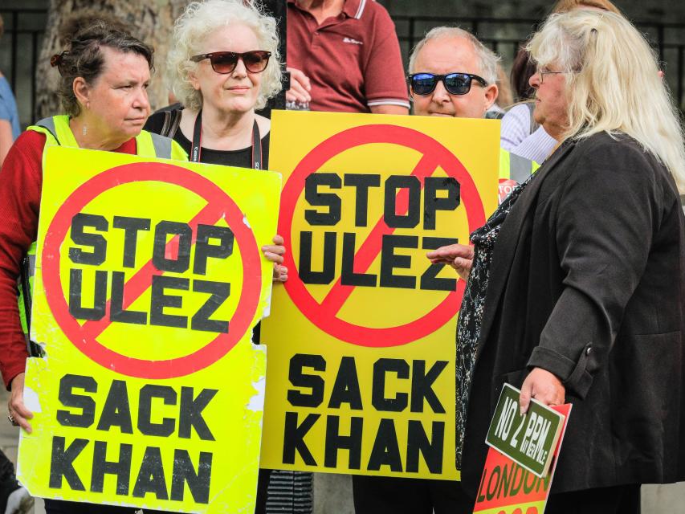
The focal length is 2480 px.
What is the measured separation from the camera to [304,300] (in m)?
7.79

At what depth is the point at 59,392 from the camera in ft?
23.4

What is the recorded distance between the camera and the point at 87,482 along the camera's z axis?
7.09 meters

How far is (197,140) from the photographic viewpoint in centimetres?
797

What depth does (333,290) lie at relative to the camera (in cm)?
780

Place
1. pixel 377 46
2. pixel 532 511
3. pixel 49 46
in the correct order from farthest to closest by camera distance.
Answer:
pixel 49 46 > pixel 377 46 > pixel 532 511

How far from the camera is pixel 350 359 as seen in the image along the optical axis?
306 inches

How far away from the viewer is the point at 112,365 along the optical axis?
7148 mm

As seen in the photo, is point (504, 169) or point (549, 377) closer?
point (549, 377)

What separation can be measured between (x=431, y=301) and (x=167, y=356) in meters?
1.03

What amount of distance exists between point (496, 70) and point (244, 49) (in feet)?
4.64

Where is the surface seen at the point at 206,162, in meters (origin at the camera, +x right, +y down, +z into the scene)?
(-0.43, -0.30, 7.91)

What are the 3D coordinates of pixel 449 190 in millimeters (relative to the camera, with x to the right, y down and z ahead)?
(336, -208, 7805)

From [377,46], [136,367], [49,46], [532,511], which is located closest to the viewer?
[532,511]

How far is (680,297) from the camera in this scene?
629 centimetres

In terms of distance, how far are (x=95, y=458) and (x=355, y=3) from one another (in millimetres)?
3221

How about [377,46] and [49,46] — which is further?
[49,46]

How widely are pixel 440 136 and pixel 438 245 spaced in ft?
1.13

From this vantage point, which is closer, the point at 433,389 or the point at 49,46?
the point at 433,389

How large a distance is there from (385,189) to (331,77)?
193cm

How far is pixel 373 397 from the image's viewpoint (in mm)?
7741

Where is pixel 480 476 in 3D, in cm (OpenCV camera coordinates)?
(37, 59, 662)

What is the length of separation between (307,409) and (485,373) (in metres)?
1.29
